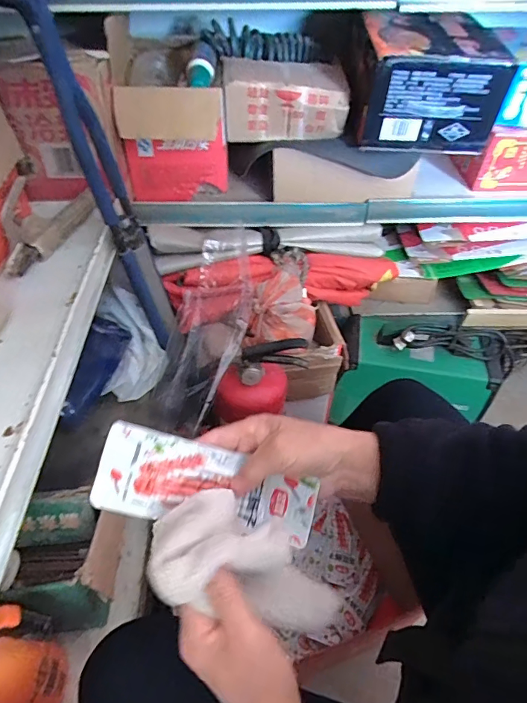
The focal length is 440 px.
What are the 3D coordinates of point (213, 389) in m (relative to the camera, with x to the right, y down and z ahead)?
(-0.081, 0.063, 0.716)

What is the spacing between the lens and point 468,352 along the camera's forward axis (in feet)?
3.129

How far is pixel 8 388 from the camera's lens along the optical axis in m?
0.529

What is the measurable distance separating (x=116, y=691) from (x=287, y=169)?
2.897 feet

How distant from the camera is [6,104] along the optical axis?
749 mm

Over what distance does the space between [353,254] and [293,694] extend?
885 millimetres

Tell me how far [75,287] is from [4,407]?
22.7cm

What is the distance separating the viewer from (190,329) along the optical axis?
35.40 inches

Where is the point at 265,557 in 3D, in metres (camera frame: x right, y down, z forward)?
(0.001, 0.135, 0.286)

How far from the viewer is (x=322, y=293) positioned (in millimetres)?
981

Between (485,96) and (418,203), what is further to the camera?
(418,203)

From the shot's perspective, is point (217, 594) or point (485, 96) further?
point (485, 96)

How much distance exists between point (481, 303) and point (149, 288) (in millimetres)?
831

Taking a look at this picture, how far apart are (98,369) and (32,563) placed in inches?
12.61

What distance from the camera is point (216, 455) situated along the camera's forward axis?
14.05 inches

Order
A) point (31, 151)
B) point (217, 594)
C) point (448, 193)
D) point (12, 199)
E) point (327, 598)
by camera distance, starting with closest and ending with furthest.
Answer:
point (217, 594), point (327, 598), point (12, 199), point (31, 151), point (448, 193)

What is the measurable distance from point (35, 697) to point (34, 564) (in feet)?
0.624

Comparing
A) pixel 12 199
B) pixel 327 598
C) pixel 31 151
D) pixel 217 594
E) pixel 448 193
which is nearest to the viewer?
pixel 217 594

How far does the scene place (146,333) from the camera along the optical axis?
0.877 meters

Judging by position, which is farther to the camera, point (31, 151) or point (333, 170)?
point (333, 170)

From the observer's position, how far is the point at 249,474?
0.344 m

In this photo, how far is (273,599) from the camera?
314 mm

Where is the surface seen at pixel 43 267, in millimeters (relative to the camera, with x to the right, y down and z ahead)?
(-368, -141, 733)
